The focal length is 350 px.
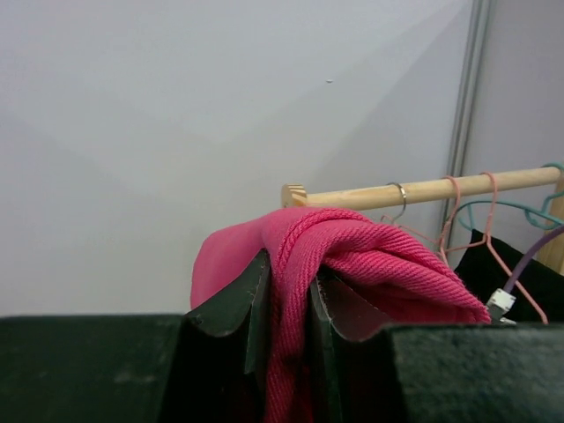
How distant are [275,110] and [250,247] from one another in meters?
0.455

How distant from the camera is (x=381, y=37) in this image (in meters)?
0.583

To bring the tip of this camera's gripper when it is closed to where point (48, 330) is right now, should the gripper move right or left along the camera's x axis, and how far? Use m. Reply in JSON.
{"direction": "left", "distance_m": 0.024}

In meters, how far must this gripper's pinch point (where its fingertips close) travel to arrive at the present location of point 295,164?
0.481

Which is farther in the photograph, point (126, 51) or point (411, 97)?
point (411, 97)

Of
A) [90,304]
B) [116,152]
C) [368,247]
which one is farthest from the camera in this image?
[90,304]

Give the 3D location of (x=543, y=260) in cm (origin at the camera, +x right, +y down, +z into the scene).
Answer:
(47.3, 8.9, 62.6)

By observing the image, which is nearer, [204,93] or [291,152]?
[204,93]

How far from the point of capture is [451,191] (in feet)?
1.523

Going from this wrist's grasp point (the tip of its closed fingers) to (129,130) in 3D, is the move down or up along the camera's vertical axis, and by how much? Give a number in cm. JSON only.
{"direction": "up", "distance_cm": 14.3}

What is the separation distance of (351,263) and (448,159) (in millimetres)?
687

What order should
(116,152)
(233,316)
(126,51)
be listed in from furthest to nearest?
(116,152)
(126,51)
(233,316)

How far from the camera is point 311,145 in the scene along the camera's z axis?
61.6 cm

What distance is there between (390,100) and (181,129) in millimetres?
375

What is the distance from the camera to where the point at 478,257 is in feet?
2.200

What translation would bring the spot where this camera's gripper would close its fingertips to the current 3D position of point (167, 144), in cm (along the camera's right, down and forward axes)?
(-18.9, -12.7, 39.6)

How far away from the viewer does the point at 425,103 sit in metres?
0.649

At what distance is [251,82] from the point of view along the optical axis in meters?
0.548

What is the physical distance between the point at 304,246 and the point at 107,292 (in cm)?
61.0

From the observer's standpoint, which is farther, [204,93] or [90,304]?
[90,304]

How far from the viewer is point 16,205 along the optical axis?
1.668 feet

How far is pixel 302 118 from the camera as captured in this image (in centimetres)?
59.2

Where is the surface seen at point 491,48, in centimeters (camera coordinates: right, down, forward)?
(36.5, -29.2, 60.6)

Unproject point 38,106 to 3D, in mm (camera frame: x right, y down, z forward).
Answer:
(-346, -148, 474)

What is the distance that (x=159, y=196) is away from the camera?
57.4 centimetres

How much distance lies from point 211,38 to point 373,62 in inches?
10.85

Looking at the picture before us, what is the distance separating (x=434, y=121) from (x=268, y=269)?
25.89 inches
